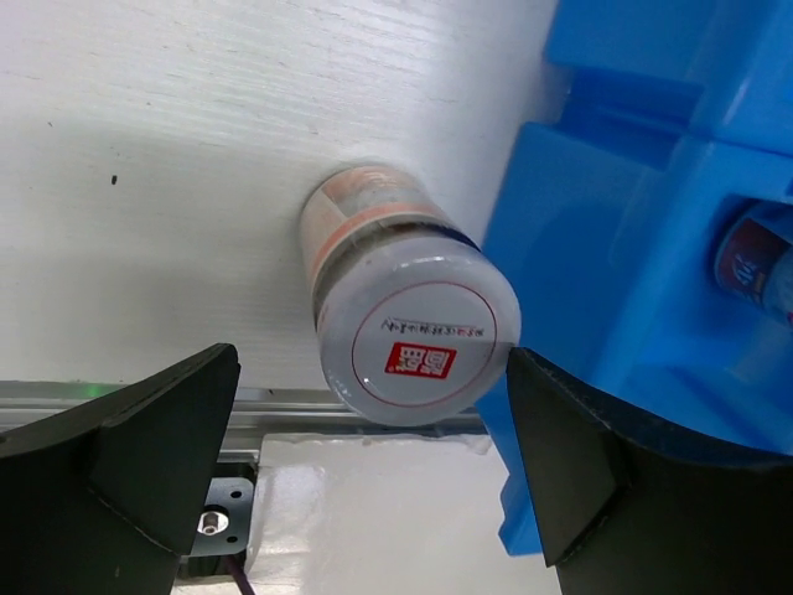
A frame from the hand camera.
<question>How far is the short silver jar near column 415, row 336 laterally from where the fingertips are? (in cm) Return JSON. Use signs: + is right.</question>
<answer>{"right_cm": 1.3}</answer>
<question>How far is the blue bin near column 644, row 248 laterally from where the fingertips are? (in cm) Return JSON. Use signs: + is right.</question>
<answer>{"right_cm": 7.4}</answer>
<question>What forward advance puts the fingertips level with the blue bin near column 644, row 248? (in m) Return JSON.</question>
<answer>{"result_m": 0.012}</answer>
